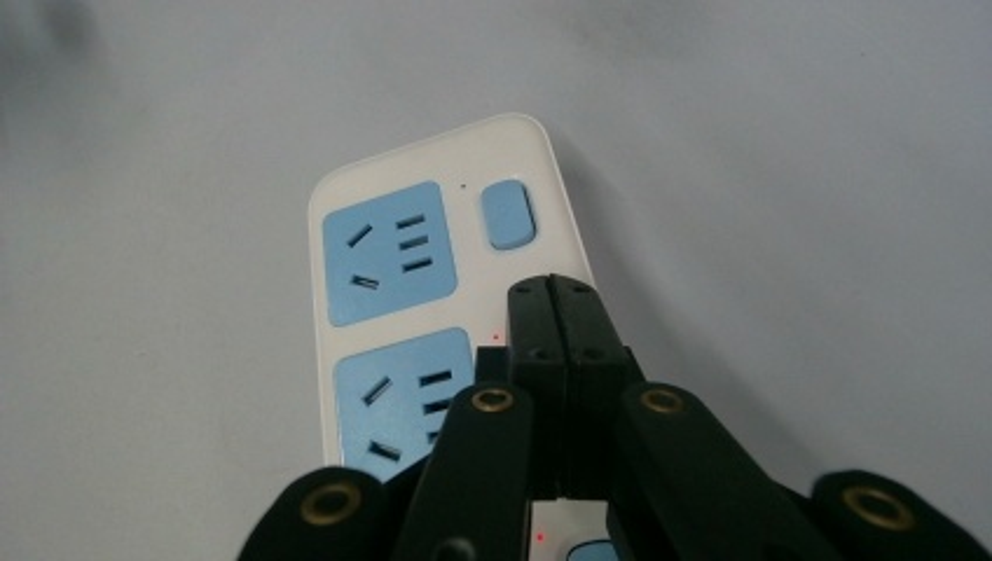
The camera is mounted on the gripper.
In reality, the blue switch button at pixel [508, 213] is 1.1 centimetres wide.
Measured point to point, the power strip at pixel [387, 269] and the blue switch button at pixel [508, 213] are 3.4 centimetres apart.
